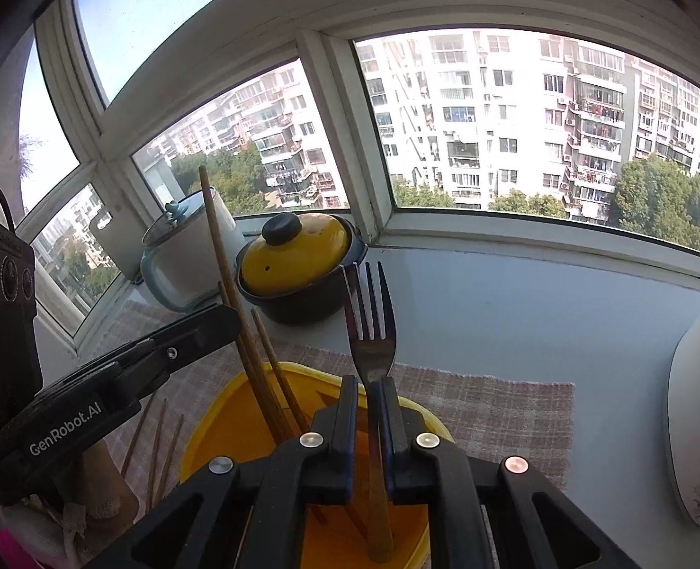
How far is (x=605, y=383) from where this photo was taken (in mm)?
204

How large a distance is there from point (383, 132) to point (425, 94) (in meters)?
0.087

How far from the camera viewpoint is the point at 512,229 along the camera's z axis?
378mm

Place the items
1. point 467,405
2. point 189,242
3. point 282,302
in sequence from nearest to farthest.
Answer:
point 467,405 < point 282,302 < point 189,242

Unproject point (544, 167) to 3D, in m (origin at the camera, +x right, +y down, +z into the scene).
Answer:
(0.264, -0.169, 0.313)

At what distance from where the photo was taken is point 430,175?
0.406 meters

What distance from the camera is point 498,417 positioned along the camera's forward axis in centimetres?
22.6

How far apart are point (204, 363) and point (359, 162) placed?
36.7cm

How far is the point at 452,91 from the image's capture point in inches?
11.66

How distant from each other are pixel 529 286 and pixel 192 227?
496mm

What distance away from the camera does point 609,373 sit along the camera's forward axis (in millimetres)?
209

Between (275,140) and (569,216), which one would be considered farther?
(275,140)

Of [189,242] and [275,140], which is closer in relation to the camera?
[189,242]

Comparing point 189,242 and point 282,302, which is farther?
point 189,242

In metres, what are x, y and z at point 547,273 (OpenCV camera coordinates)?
(0.266, -0.020, 0.330)

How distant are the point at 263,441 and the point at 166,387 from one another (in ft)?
0.974

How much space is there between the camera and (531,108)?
26.6 centimetres

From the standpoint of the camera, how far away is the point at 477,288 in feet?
1.133

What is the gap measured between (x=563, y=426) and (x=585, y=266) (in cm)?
24.9

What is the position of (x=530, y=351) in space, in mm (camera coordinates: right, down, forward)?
(194, 69, 264)

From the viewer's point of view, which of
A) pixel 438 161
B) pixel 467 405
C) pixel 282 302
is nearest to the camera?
pixel 467 405

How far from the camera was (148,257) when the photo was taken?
0.393m

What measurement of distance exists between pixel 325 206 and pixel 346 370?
12.77 inches
